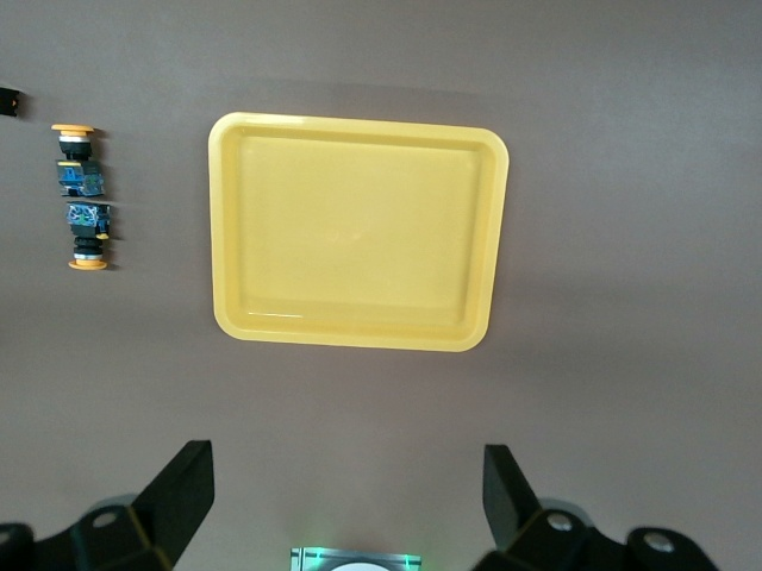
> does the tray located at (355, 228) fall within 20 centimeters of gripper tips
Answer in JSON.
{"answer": false}
